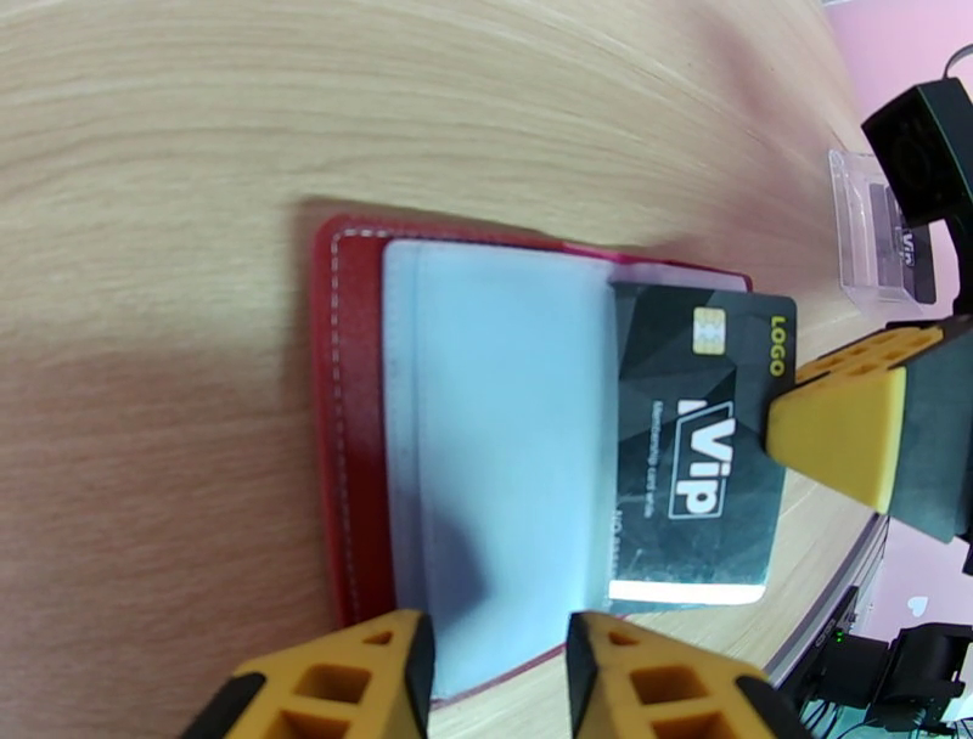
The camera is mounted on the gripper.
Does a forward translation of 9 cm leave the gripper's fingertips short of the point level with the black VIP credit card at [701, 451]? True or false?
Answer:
False.
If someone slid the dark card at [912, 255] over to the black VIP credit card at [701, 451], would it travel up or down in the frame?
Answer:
down
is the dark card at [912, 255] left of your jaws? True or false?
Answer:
False.
